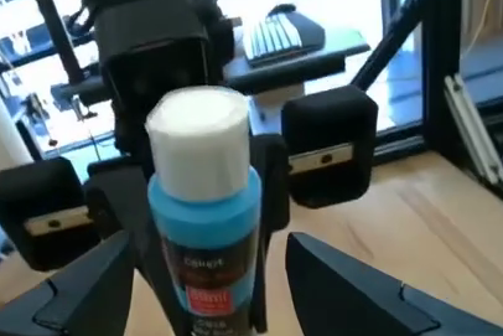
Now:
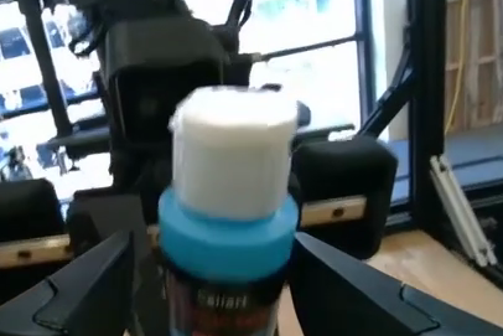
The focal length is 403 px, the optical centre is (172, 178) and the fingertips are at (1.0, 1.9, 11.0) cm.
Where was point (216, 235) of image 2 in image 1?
[192, 214]
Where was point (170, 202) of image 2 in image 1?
[155, 189]
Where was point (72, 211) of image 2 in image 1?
[88, 185]
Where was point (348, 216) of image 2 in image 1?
[337, 160]
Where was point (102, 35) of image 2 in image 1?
[95, 14]
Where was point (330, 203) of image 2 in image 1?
[317, 153]
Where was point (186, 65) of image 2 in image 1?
[169, 45]
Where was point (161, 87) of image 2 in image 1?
[149, 67]
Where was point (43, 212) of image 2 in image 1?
[65, 187]
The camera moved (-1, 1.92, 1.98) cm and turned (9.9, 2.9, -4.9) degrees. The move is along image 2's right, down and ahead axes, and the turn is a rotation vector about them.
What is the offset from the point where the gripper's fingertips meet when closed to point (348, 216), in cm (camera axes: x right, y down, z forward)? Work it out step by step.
In image 1: (337, 160)
Lens distortion: small
Corrected for the turn = (337, 160) rotated by (-9.9, -2.9, 4.9) degrees = (313, 243)
Parallax in x = 313 − 348 = -35 px
Pixels from centre = 313 − 172 = 141 px
Depth = (focal length × move right − pixels from centre × move ahead) / parallax = (403 × (-1) − 141 × 1.98) / (-35) = (-403 − 279.18) / (-35) = -682.18 / (-35) = 19.5 cm
Right of the camera = (x − centre x) × depth / focal length = (348 − 172) × 19.5 / 403 = 8.5 cm
Down from the camera = (y − centre y) × depth / focal length = (216 − 178) × 19.5 / 403 = 1.8 cm
Offset = (right, down, depth) − fingertips = (8.5, 1.8, 19.5) − (1.0, 1.9, 11.0) = (7.5, -0.1, 8.5) cm
Between the fingers? no
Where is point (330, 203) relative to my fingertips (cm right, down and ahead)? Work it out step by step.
In image 1: (317, 153)
Lens distortion: small
Corrected for the turn = (317, 153) rotated by (-9.9, -2.9, 4.9) degrees = (294, 234)
Parallax in x = 294 − 330 = -36 px
Pixels from centre = 294 − 172 = 122 px
Depth = (focal length × move right − pixels from centre × move ahead) / parallax = (403 × (-1) − 122 × 1.98) / (-36) = (-403 − 241.56) / (-36) = -644.56 / (-36) = 17.9 cm
Right of the camera = (x − centre x) × depth / focal length = (330 − 172) × 17.9 / 403 = 7.0 cm
Down from the camera = (y − centre y) × depth / focal length = (203 − 178) × 17.9 / 403 = 1.1 cm
Offset = (right, down, depth) − fingertips = (7.0, 1.1, 17.9) − (1.0, 1.9, 11.0) = (6.0, -0.8, 6.9) cm
Between the fingers? no
